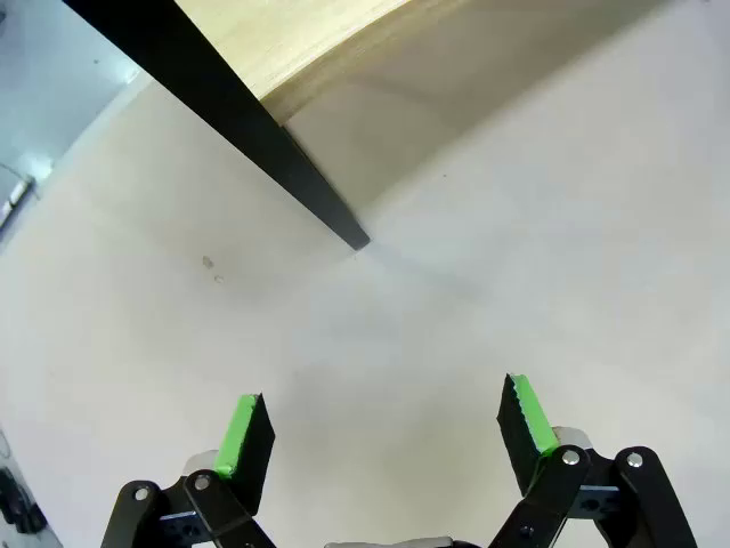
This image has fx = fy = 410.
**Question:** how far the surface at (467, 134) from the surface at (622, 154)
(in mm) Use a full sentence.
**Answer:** The Euclidean distance from the surface at (467, 134) to the surface at (622, 154) measures 108 mm.

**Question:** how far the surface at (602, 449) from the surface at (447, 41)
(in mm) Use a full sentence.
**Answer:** The Euclidean distance from the surface at (602, 449) to the surface at (447, 41) measures 288 mm.

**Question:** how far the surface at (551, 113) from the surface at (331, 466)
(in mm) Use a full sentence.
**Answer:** The Euclidean distance from the surface at (551, 113) to the surface at (331, 466) measures 265 mm.

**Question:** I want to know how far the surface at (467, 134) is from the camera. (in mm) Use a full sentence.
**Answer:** By my estimate, the surface at (467, 134) is 243 mm from the camera.

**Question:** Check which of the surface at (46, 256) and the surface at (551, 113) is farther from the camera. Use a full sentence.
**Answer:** Between the surface at (46, 256) and the surface at (551, 113), the more distant from the lens is the surface at (46, 256).

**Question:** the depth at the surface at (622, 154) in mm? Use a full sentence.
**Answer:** The depth of the surface at (622, 154) is 228 mm.

